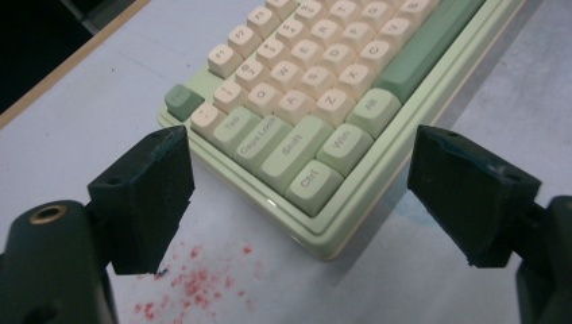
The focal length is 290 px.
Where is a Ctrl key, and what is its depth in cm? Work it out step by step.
Location: (316, 182)
Edge pixels: (298, 206), (328, 167)
Size in pixels = √((328 - 298)² + (206 - 167)²) = 49 px
Actual size ≈ 2.1 cm
Depth = focal length × actual size / size in pixels = 290 × 2.1 / 49 = 12.4 cm
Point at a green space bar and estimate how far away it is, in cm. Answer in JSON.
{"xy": [402, 77], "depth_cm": 14.0}
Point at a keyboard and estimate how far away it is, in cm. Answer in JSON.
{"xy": [315, 91], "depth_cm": 15.5}
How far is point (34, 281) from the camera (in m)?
0.051
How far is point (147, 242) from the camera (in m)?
0.074
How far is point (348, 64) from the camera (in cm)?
16.0
